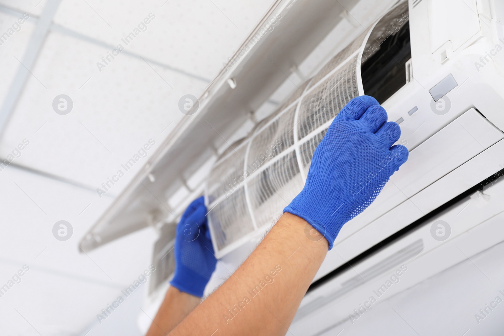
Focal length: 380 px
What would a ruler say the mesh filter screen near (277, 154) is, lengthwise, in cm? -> 35
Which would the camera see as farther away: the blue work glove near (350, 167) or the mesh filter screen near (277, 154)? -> mesh filter screen
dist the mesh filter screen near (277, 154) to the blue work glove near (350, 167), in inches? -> 4
